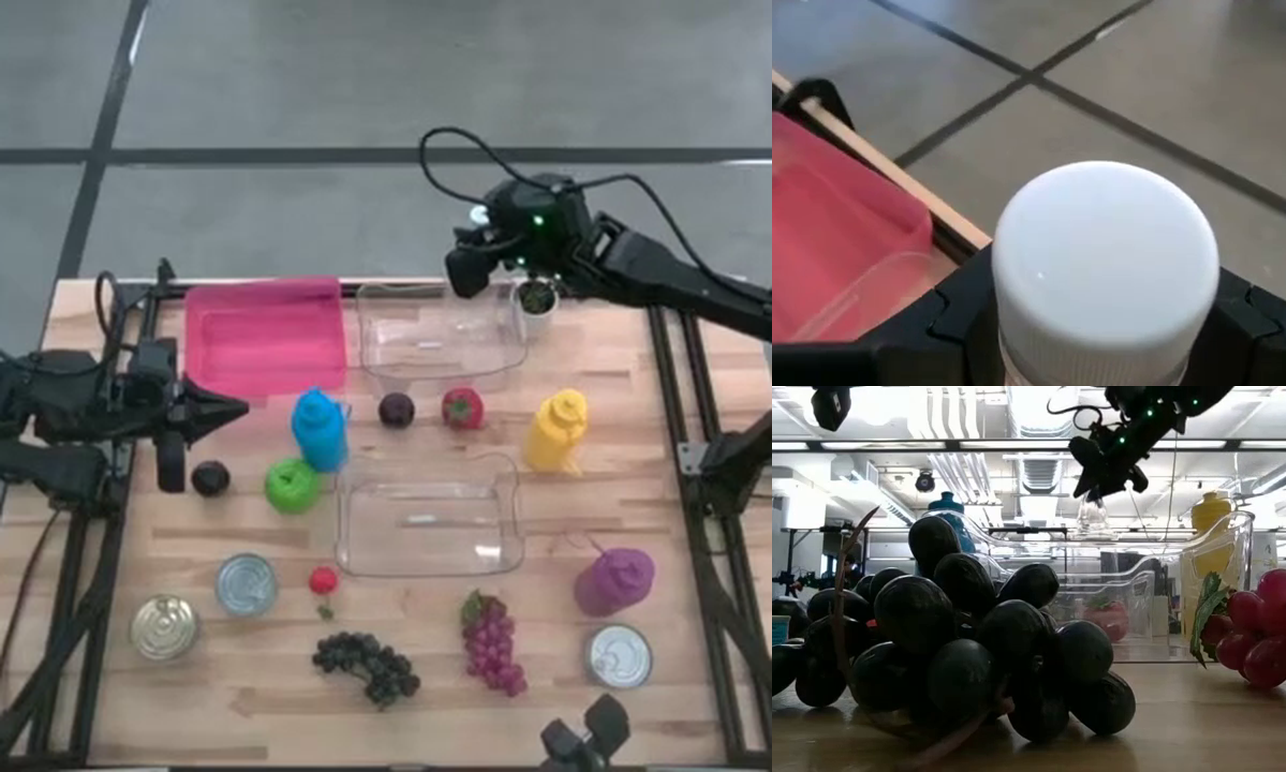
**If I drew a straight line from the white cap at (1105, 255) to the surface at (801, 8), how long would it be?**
~3.20 meters.

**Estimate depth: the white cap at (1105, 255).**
~0.05 meters.

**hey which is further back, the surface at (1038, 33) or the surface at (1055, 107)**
The surface at (1038, 33).

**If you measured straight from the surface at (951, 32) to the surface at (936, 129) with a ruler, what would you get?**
~0.82 meters.

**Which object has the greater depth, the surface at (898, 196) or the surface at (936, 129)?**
The surface at (936, 129).

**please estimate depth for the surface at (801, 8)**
~2.69 meters.

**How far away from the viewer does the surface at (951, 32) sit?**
~2.41 meters.

